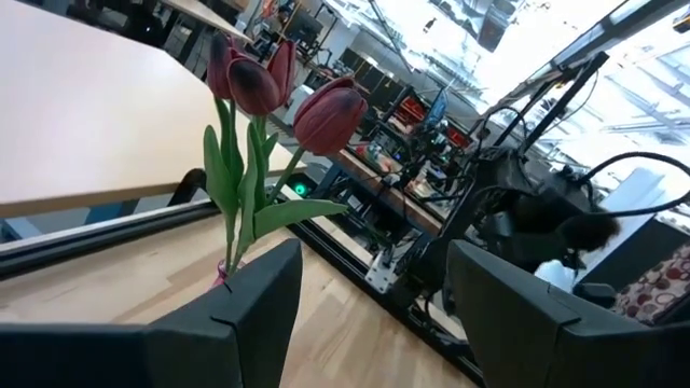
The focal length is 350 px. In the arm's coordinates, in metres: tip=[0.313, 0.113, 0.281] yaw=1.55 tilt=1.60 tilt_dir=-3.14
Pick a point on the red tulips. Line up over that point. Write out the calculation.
Red tulips: at (270, 87)
Spot straight below the gripper: below the image
Error right in the image ≈ -0.078 m
Error up in the image ≈ 0.133 m
Image right, in the arm's axes = (cos(yaw), sin(yaw)) = (cos(1.55), sin(1.55)) = (0.021, 1.000)
Image up, in the arm's axes = (-sin(yaw), cos(yaw)) = (-1.000, 0.021)
Move = error right × image right + error up × image up = -0.078 × (0.021, 1.000) + 0.133 × (-1.000, 0.021) = (-0.135, -0.075) m
New position = tip + move = (0.313, 0.113) + (-0.135, -0.075) = (0.178, 0.038) m
Length of the move = √((-0.135)² + (-0.075)²) = 0.154 m
Already lined up (within 0.02 m)? 0.154 ≥ 0.02, so no
